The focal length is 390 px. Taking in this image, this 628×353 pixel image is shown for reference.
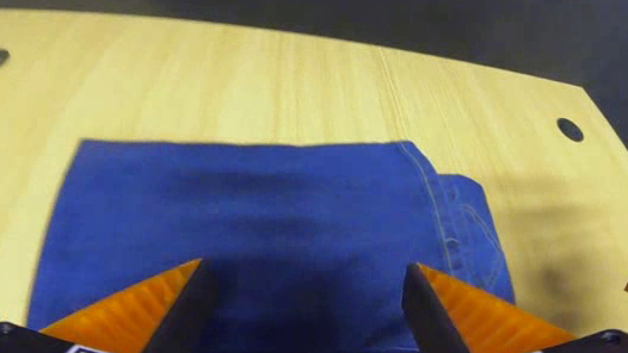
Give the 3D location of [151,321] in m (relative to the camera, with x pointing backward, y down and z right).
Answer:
(-0.109, 0.056, -0.052)

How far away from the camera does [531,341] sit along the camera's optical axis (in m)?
0.093

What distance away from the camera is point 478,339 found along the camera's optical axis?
0.100 meters

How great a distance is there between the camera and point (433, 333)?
0.117 meters

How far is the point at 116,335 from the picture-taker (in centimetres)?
9.6

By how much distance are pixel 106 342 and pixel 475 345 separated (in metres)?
0.107

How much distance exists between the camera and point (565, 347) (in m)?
0.079

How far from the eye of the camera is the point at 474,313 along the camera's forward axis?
11.6 cm

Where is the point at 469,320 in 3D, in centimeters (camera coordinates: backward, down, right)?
(-11.2, 5.6, 5.0)

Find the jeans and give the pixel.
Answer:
(265, 251)

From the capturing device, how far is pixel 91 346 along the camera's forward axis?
8.7 cm

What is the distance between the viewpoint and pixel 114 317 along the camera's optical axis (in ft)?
0.349
